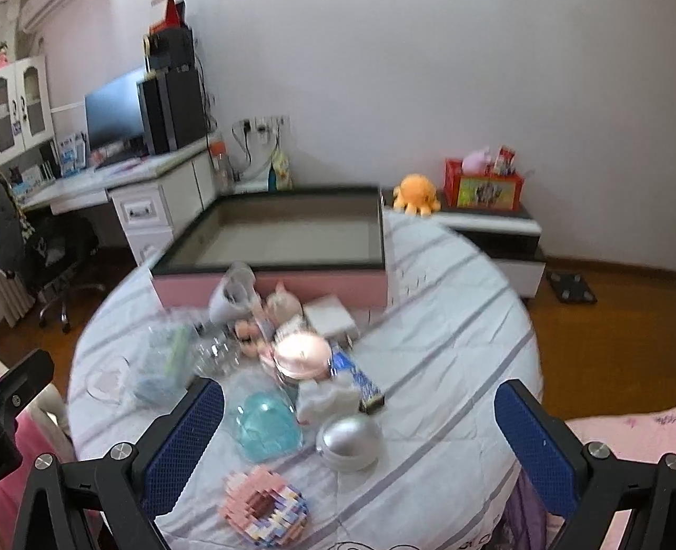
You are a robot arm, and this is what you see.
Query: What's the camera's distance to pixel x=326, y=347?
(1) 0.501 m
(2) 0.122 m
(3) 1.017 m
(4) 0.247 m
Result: (4) 0.247 m
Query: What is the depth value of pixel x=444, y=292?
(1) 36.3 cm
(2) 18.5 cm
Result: (1) 36.3 cm
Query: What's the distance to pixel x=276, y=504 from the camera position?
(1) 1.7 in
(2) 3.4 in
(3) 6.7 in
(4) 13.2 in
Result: (3) 6.7 in
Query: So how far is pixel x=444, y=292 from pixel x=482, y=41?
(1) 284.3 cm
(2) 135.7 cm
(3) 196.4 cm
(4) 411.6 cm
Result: (2) 135.7 cm
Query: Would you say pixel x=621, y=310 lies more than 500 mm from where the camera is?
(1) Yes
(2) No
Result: (1) Yes
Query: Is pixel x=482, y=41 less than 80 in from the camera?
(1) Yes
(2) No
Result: (1) Yes
